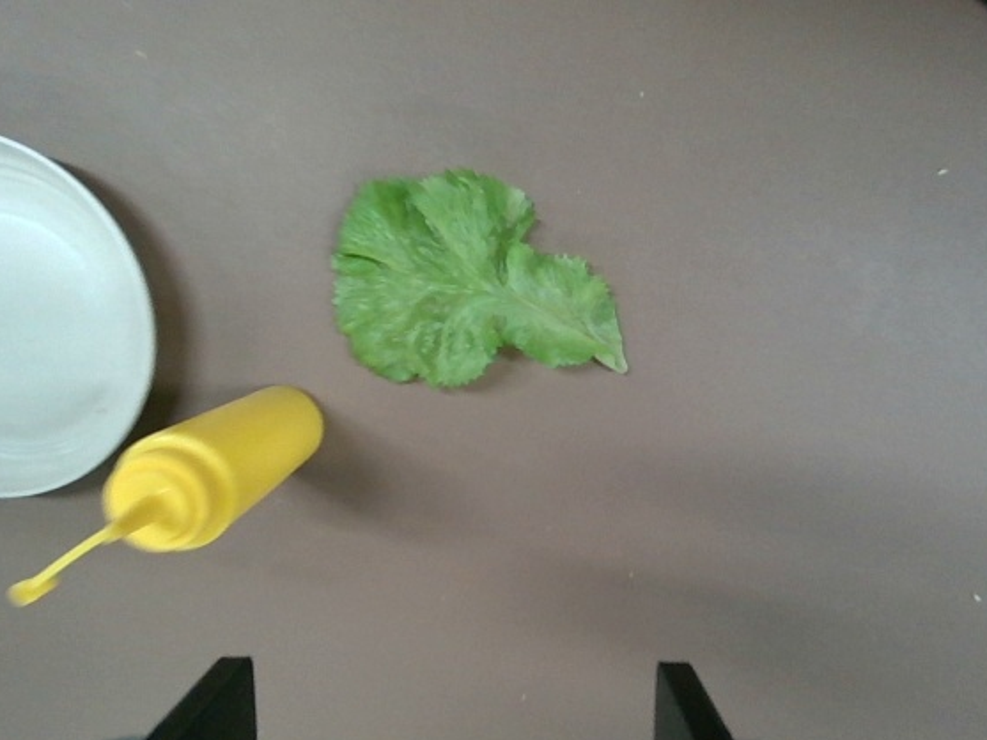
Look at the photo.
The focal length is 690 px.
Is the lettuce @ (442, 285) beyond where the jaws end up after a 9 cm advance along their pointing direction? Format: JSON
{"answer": true}
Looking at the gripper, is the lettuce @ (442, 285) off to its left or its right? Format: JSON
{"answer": "left"}
